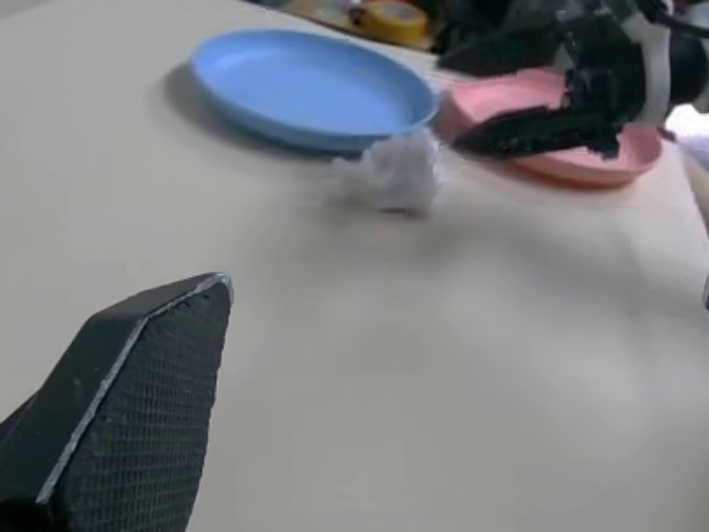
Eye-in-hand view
The crumpled white wad at <400, 175> lies at roughly 44cm from the camera.
The spot at pixel <530, 170> appears at a camera distance of 54cm.
The range from the camera to the spot at pixel <627, 47> is 36cm.
Along the camera's viewing axis, the spot at pixel <458, 194> is 48cm out.
In camera coordinates, the spot at pixel <79, 419> has a depth of 6cm.
The crumpled white wad at <400, 175> and the spot at pixel <530, 170> sit about 15cm from each other.
Of the spot at pixel <669, 32> and the spot at pixel <561, 245>, the more remote from the camera is the spot at pixel <561, 245>.
